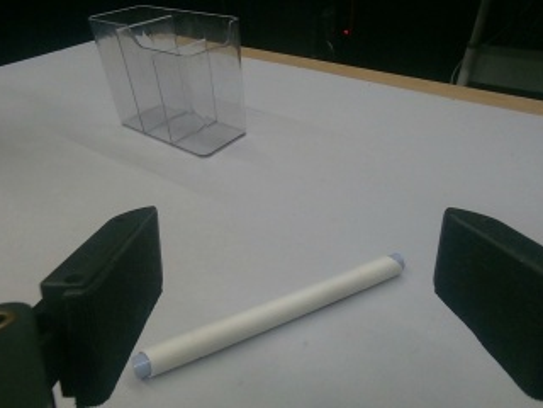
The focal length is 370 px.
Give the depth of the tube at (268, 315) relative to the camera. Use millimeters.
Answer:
178
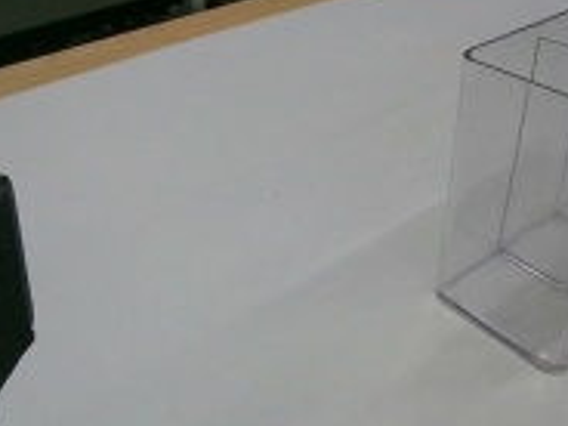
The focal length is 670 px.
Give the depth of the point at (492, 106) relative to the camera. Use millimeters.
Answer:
209
